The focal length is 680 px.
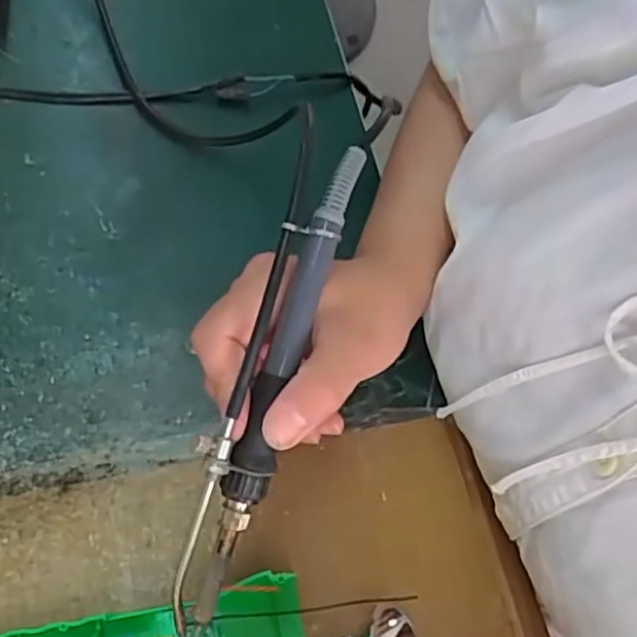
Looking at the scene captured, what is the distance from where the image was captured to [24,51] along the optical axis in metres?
0.41

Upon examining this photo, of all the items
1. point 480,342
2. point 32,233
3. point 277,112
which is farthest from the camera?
point 277,112

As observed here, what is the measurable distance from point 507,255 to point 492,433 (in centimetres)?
7.7

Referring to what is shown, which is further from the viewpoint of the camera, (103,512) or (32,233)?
(32,233)

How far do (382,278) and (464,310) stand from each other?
39 mm

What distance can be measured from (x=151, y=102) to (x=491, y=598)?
333mm

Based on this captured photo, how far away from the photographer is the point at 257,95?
16.82 inches

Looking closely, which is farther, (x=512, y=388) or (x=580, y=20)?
(x=512, y=388)

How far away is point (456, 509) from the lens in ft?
1.11

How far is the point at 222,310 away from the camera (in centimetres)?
26.9

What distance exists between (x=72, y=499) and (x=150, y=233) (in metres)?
0.16

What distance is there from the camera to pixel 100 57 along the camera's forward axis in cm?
42.8

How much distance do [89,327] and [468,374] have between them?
0.20 metres

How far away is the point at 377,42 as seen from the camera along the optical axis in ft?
3.89

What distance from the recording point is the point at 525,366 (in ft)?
0.92

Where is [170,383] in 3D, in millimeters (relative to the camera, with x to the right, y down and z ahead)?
(-79, 36, 356)

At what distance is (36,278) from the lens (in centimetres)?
36.6

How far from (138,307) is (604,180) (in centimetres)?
23.4

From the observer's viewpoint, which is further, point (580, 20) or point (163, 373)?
point (163, 373)

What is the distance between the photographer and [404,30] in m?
1.20

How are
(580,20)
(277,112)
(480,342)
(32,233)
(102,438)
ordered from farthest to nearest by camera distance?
(277,112) → (32,233) → (102,438) → (480,342) → (580,20)

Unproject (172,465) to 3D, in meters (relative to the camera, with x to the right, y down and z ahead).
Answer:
(-0.074, 0.075, 0.333)

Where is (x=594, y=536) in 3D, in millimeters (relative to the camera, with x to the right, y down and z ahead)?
(101, 82, 255)
